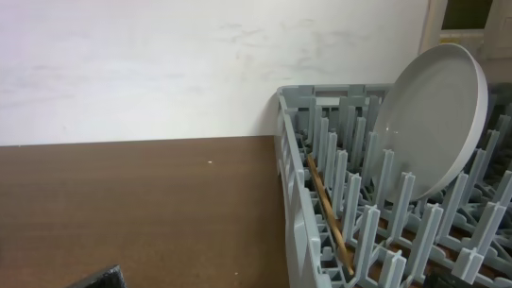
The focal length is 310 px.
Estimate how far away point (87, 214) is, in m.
0.403
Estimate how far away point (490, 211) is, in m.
0.260
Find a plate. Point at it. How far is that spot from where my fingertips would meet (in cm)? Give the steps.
Where the fingertips would meet: at (268, 281), depth ≈ 9.5 cm
Plate: at (435, 107), depth ≈ 35.3 cm
Ahead = object depth − fingertip depth = 35.3 − 9.5 = 25.8 cm
Right of the fingertips ≈ 19.2 cm
Down from the fingertips ≈ -10.6 cm
Straight-line distance = √(ahead² + right² + down²) = √(25.8² + 19.2² + (-10.6)²) = 33.9 cm
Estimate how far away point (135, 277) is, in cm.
31.2
